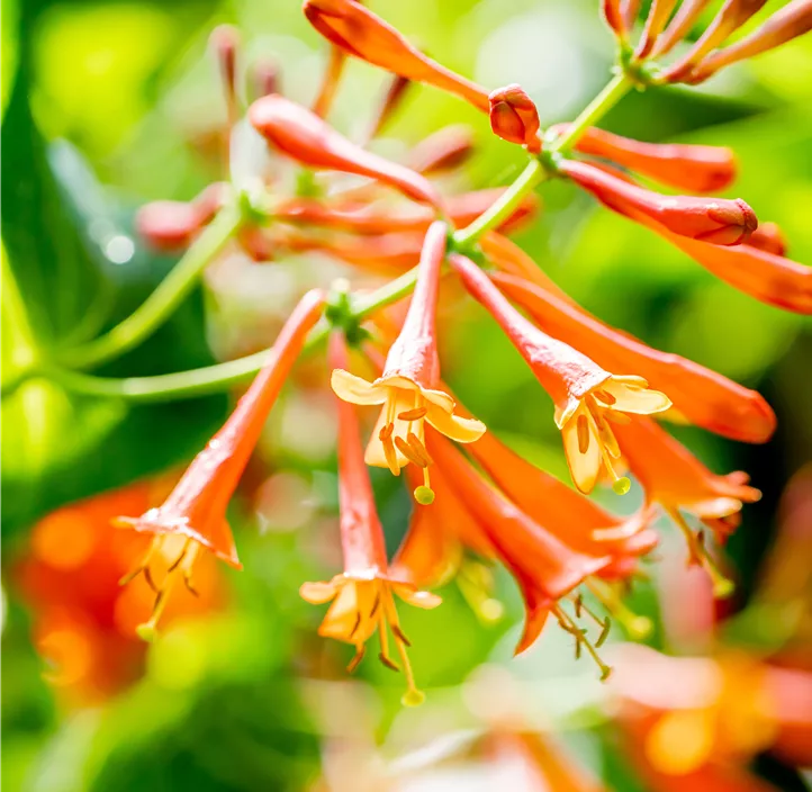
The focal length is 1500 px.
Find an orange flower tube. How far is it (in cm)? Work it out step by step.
Position in the image: (363, 560)
Opposite edges: (333, 338), (404, 702)
Size in pixels = sqrt((404 - 333)^2 + (702 - 338)^2) = 371 px
Physical size: about 5.0 cm
Depth = focal length * physical size / size in pixels = 1500 * 5.0 / 371 = 20.2 cm
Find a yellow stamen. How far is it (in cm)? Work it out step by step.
Position in the image: (703, 557)
Opposite edges: (670, 509), (728, 596)
Size in pixels = sqrt((728 - 670)^2 + (596 - 509)^2) = 105 px
Physical size: about 1.5 cm
Depth = focal length * physical size / size in pixels = 1500 * 1.5 / 105 = 21.4 cm
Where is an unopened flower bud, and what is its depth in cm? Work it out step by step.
Position in the image: (669, 207)
Opposite edges: (561, 169), (750, 232)
Size in pixels = sqrt((750 - 561)^2 + (232 - 169)^2) = 199 px
Physical size: about 2.6 cm
Depth = focal length * physical size / size in pixels = 1500 * 2.6 / 199 = 19.6 cm
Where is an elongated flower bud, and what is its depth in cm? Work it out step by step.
Position in the image: (650, 365)
Opposite edges: (493, 279), (772, 432)
Size in pixels = sqrt((772 - 493)^2 + (432 - 279)^2) = 318 px
Physical size: about 4.3 cm
Depth = focal length * physical size / size in pixels = 1500 * 4.3 / 318 = 20.3 cm
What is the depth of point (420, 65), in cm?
21.4
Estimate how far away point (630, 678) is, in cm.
31.0
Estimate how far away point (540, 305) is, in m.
0.21
